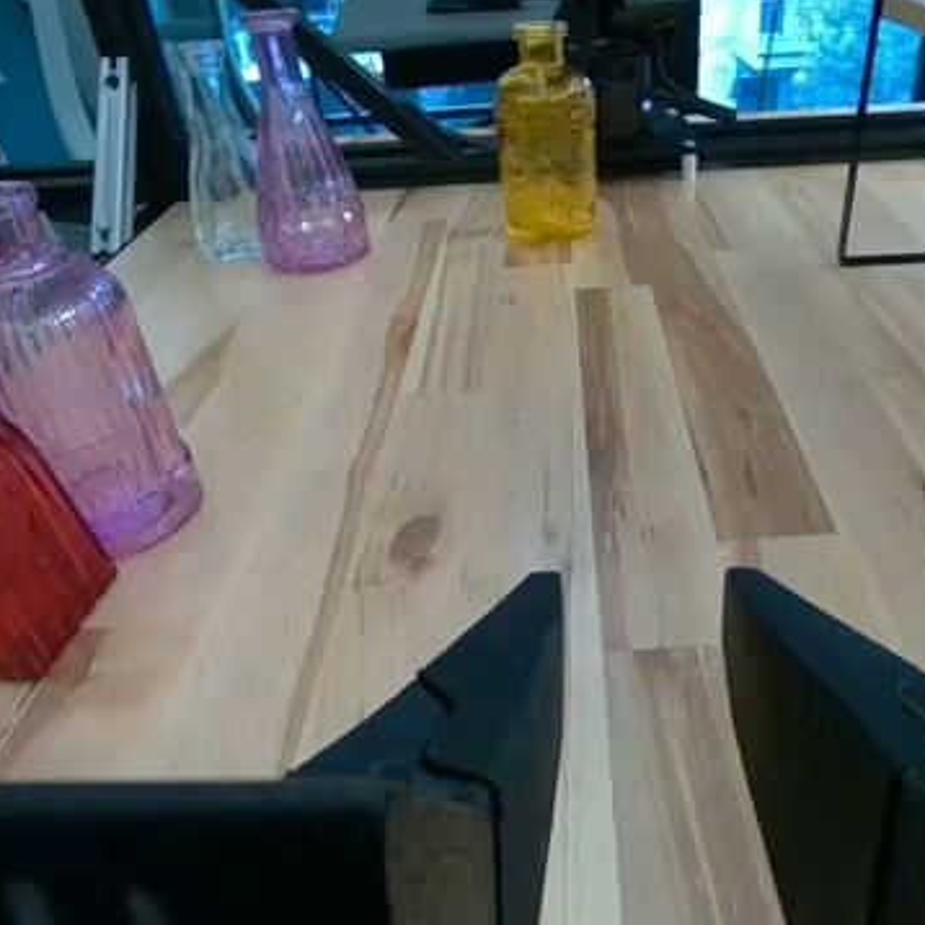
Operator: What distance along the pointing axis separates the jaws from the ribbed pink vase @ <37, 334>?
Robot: about 17.0 centimetres
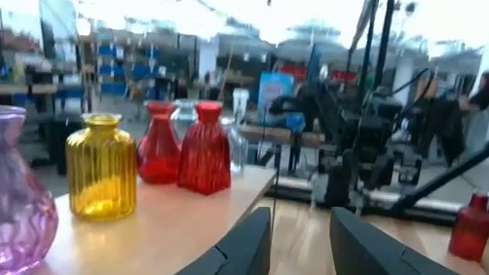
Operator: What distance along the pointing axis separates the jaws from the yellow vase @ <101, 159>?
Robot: about 16.7 centimetres
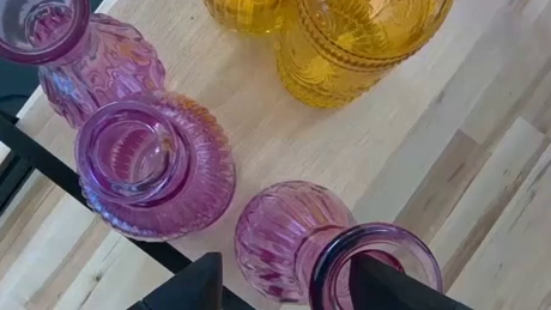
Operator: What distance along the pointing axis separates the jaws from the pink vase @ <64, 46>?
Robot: about 4.4 centimetres
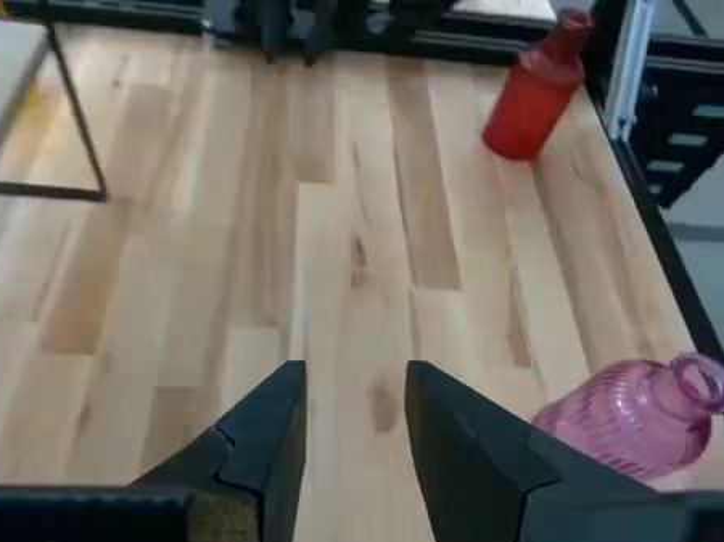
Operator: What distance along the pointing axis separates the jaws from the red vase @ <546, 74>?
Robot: about 37.7 centimetres
